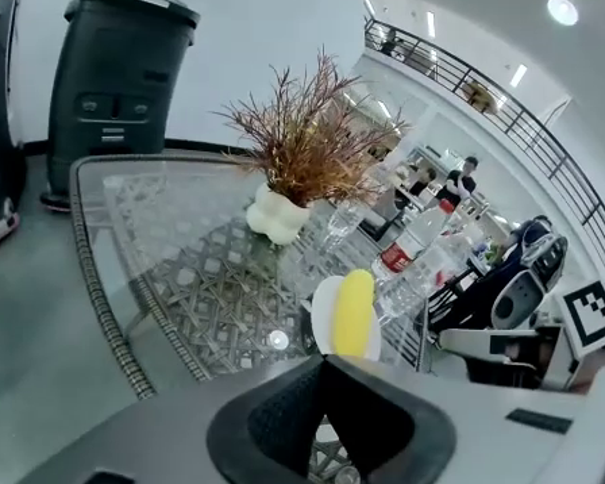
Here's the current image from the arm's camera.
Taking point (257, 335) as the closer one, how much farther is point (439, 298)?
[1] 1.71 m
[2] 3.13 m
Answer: [1] 1.71 m
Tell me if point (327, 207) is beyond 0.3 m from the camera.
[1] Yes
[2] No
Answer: [1] Yes
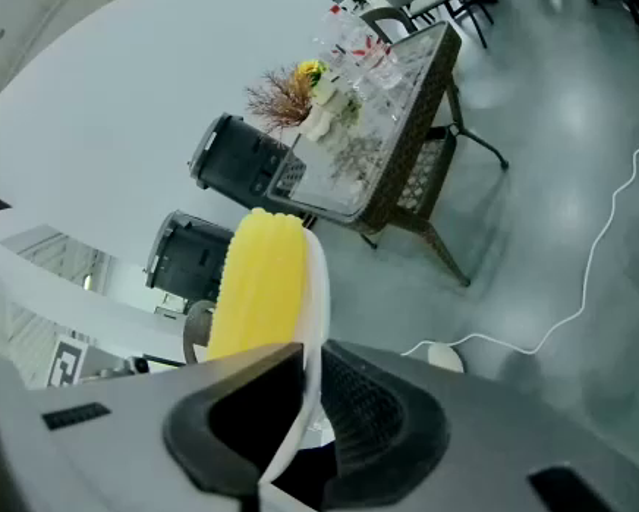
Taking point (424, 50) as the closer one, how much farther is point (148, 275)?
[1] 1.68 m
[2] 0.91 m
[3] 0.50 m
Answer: [2] 0.91 m
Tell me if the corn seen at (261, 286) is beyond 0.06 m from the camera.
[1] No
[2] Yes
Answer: [2] Yes
